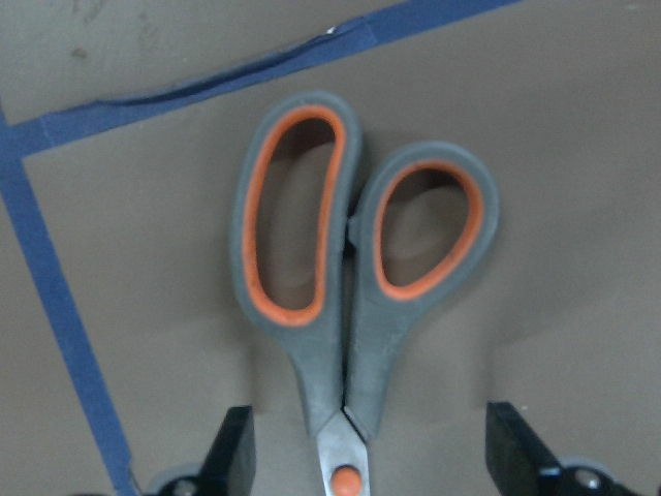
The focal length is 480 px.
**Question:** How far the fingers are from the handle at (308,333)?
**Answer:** Estimated at 4.0 centimeters.

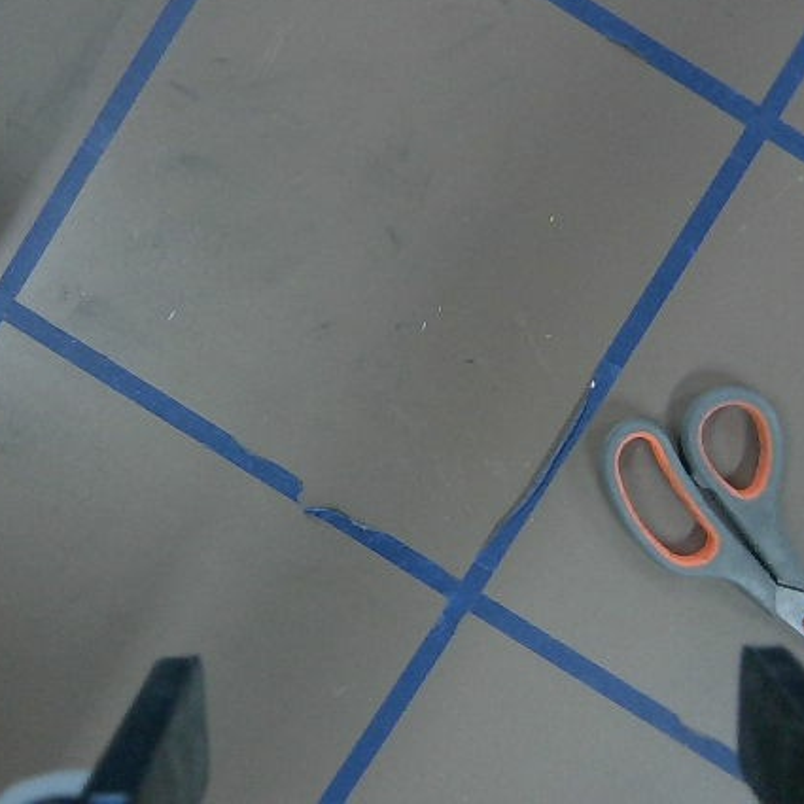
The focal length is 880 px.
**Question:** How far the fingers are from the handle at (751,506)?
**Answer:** Estimated at 24.8 centimeters.

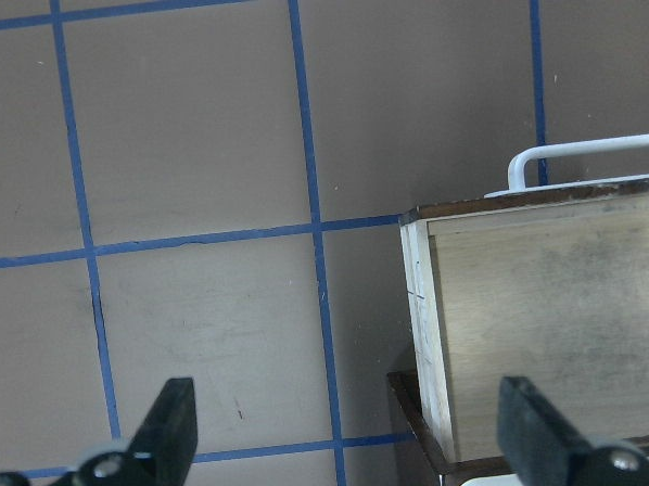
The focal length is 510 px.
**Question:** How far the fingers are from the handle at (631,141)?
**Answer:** Estimated at 33.7 centimeters.

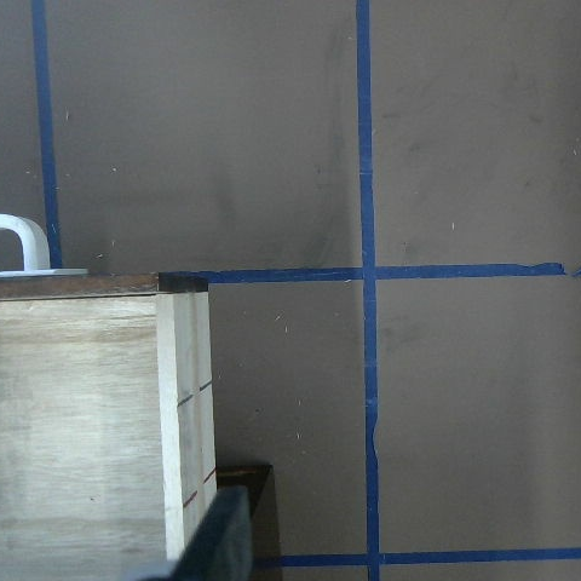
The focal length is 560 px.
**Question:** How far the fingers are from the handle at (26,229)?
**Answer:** Estimated at 25.1 centimeters.

